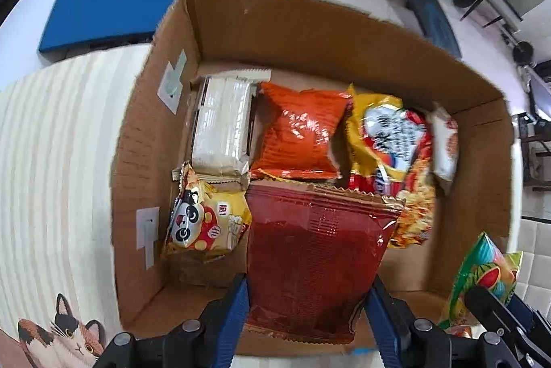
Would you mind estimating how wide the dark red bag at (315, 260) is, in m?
~0.055 metres

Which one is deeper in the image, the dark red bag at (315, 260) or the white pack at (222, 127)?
the white pack

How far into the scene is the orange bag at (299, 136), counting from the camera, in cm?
~20.2 centimetres

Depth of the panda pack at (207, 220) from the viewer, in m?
~0.188 metres

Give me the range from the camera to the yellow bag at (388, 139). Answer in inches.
~8.7 inches

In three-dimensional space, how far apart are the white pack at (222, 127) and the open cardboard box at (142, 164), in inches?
~2.9 inches

